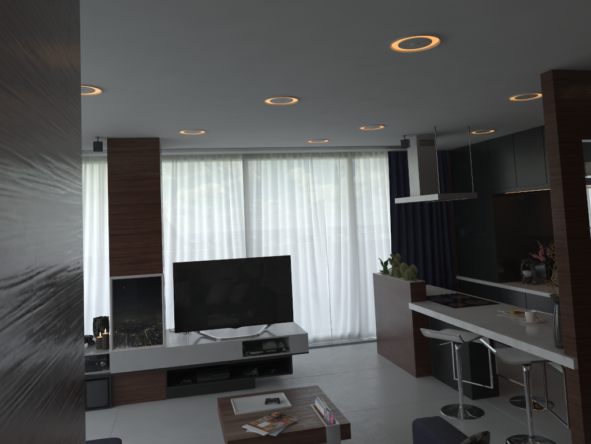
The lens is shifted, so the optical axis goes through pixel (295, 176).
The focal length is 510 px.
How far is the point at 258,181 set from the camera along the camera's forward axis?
266 inches

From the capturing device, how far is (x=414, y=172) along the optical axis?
19.2 feet

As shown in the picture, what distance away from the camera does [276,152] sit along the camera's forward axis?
6711mm

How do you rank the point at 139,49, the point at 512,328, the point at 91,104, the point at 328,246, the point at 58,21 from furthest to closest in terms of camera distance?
the point at 328,246, the point at 512,328, the point at 91,104, the point at 139,49, the point at 58,21

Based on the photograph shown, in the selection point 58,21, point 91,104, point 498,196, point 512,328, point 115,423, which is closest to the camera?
point 58,21

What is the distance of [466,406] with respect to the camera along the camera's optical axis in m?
4.34

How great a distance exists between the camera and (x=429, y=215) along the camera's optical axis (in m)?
7.23

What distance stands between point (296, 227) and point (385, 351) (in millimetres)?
1934

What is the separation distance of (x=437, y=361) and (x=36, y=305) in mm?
5131

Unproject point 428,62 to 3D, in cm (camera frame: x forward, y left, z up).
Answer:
(296, -77, 66)

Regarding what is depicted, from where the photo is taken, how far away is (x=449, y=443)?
2614mm

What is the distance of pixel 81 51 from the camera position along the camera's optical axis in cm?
251

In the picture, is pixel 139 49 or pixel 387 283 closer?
pixel 139 49

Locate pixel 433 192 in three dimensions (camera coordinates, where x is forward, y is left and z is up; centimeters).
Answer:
(576, -155, -18)

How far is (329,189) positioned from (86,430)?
4.03 meters

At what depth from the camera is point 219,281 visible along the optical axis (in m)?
5.27

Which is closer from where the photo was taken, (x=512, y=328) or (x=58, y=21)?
(x=58, y=21)

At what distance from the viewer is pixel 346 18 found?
7.34ft

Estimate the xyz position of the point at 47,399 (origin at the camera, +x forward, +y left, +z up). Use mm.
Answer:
(659, 321, -287)

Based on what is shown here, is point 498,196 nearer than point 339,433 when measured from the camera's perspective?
No

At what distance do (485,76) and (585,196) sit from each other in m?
0.98

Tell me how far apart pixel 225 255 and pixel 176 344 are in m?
1.81

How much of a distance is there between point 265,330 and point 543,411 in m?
2.68
